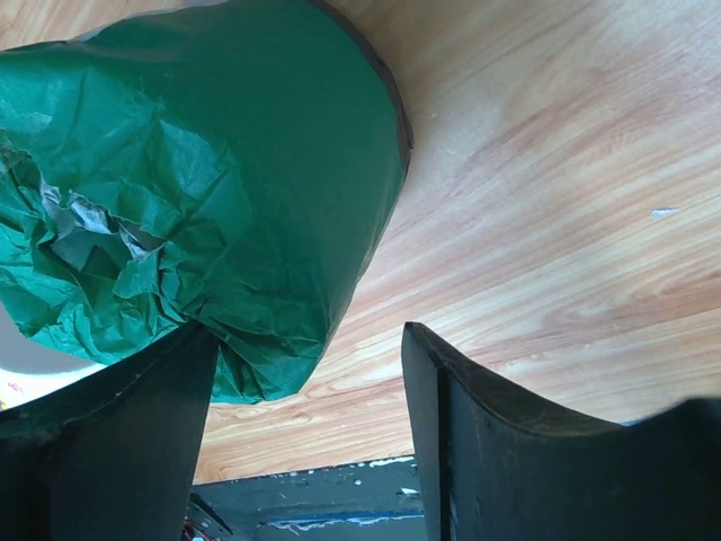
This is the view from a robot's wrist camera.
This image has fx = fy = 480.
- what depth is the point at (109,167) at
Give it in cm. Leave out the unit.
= 10
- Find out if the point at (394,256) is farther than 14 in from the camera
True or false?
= False.
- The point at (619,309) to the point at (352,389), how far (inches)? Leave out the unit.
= 7
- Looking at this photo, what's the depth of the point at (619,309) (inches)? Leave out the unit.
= 9
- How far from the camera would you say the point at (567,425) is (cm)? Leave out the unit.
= 7
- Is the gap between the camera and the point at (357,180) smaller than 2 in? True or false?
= False.
